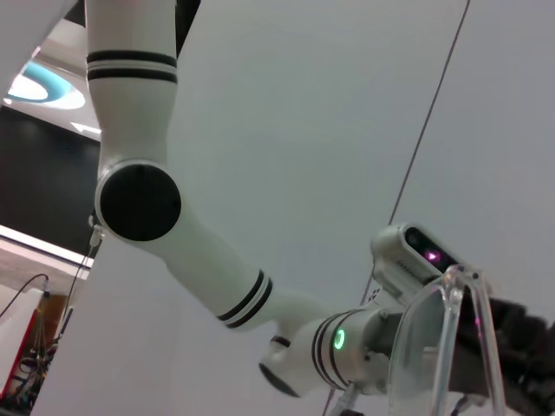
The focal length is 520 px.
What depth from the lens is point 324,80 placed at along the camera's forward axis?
0.807m

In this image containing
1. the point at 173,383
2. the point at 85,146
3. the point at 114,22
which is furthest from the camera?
the point at 85,146

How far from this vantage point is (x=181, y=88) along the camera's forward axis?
797 mm

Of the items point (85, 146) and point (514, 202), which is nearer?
point (514, 202)

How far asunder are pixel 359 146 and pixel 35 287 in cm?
166.5

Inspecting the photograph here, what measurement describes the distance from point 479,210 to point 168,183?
55.0cm

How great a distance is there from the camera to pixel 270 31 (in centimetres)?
81.6

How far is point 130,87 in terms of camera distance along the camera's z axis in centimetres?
37.8

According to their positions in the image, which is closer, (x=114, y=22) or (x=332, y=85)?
(x=114, y=22)

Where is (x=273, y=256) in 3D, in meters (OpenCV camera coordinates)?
(-0.014, 0.069, 0.773)

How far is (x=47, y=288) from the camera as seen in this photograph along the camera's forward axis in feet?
6.607

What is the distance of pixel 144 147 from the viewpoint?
1.280 feet

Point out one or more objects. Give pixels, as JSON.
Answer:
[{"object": "clear glasses", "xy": [433, 342]}]

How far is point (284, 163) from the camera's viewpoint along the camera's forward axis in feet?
2.584

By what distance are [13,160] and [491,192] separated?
509.0 cm

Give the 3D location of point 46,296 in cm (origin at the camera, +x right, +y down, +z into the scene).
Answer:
(-86.8, 32.0, 194.3)

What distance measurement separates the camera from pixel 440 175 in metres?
0.791

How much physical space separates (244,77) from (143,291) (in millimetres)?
355
